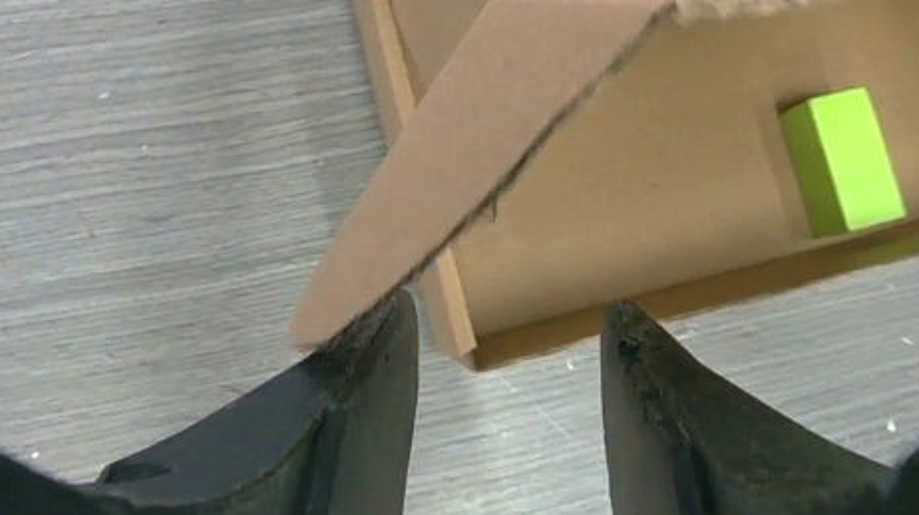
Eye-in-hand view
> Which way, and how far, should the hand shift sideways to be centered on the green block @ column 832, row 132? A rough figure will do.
12 cm right
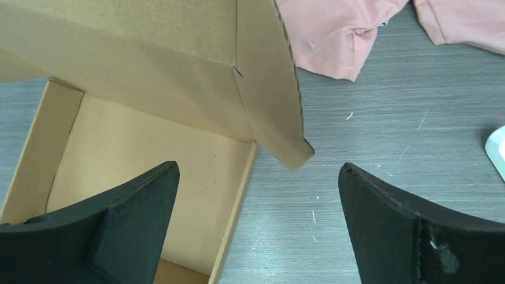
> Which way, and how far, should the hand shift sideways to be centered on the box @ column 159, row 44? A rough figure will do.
5 cm left
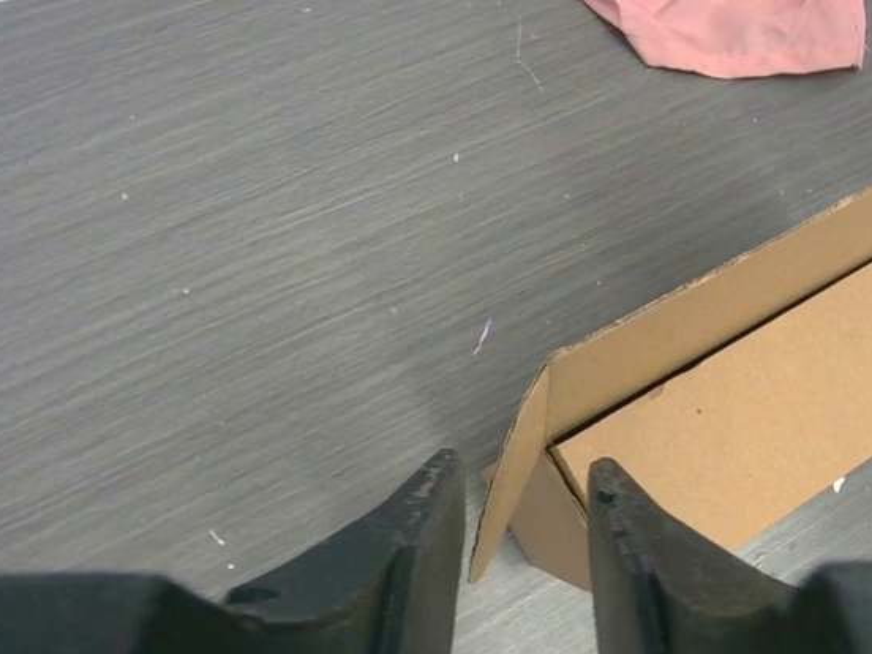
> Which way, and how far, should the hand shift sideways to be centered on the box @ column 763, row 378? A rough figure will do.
8 cm right
